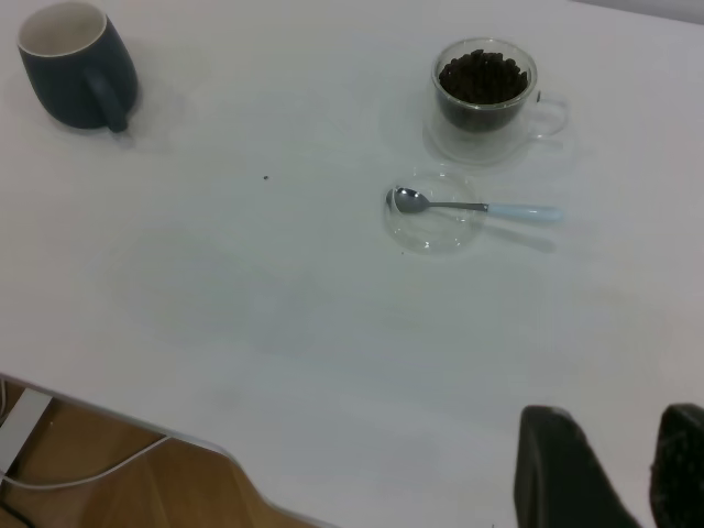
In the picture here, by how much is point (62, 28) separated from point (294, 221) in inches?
10.88

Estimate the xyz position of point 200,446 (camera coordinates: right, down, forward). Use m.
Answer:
(-0.103, 0.125, 0.476)

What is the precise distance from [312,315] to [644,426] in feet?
0.824

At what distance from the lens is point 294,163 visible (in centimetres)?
60.7

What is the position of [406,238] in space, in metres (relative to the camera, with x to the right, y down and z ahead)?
(0.051, -0.027, 0.560)

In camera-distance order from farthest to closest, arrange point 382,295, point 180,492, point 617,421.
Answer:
point 180,492 → point 382,295 → point 617,421

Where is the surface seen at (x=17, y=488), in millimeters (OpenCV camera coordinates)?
(-643, 429, 1320)

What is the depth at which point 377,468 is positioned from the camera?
462mm

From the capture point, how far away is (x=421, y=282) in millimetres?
538

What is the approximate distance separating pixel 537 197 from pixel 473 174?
0.191ft

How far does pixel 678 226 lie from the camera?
1.822ft

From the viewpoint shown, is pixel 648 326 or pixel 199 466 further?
pixel 199 466

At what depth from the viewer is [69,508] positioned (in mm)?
1295

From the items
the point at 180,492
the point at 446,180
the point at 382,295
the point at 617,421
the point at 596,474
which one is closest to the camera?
the point at 596,474

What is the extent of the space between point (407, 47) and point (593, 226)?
0.267m

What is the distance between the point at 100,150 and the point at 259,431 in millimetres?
316

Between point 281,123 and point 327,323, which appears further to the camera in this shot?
point 281,123

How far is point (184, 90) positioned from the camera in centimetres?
66.1

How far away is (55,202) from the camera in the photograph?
1.948ft

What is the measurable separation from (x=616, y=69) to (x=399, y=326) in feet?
1.148

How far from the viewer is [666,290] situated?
52.5 centimetres

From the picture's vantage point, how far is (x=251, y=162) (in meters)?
0.610

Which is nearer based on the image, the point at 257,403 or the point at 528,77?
the point at 257,403
